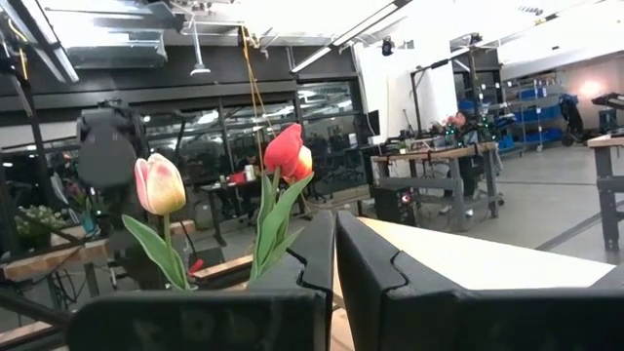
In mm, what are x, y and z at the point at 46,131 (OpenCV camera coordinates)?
(-3022, -475, 3571)

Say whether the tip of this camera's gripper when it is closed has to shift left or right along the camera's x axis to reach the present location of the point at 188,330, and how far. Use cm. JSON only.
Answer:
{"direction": "left", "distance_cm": 2.4}

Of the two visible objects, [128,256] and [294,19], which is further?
[294,19]

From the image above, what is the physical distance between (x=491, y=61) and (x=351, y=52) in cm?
241.7

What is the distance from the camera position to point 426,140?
141.00 inches

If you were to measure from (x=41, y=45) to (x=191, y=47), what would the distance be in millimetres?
1873

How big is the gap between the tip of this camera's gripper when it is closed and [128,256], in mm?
362

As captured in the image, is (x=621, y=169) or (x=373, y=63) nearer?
(x=621, y=169)

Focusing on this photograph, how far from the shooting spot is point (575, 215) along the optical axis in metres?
3.087

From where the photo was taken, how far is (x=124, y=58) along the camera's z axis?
12.172ft

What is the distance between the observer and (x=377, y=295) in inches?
2.41

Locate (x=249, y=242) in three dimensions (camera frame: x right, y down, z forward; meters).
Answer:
(-0.796, 0.897, 4.087)

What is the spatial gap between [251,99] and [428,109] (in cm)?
271.8

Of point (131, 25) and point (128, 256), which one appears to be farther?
point (131, 25)

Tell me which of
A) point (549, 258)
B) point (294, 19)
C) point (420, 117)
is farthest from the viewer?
point (420, 117)

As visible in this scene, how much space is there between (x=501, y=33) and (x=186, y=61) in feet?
15.868

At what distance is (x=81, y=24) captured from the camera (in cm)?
292.6

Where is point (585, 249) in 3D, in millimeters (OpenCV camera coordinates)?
(2123, 590, 2413)

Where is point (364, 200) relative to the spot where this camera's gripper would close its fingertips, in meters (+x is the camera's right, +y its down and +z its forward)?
(0.817, 0.408, 4.800)

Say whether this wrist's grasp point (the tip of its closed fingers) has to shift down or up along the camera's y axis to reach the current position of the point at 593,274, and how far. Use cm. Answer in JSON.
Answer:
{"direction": "down", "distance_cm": 6.7}

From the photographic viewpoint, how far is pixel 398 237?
448 millimetres

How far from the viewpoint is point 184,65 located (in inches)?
169.21

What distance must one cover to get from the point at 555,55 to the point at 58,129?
6.985 metres

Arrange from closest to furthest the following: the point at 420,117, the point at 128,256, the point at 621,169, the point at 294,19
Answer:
the point at 128,256
the point at 621,169
the point at 294,19
the point at 420,117

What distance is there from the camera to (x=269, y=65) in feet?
15.894

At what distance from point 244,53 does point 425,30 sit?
2880 mm

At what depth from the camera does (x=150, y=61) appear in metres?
3.921
